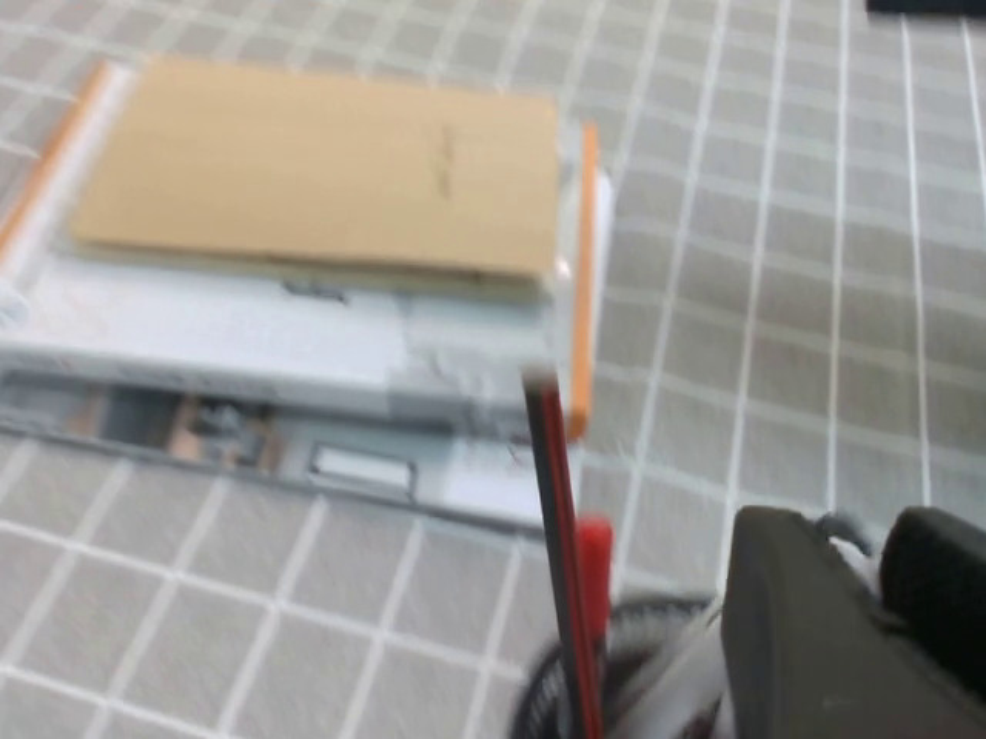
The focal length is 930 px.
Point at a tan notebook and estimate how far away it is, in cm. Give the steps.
Position in the image: (227, 162)
Edges: (101, 154), (556, 178)
Size in pixels = √((556 − 101)² + (178 − 154)²) = 456 px
Physical size ≈ 20.7 cm
Distance = focal length × physical size / size in pixels = 930 × 20.7 / 456 = 42.2 cm
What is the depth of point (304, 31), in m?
0.553
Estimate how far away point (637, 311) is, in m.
0.435
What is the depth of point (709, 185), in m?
0.493
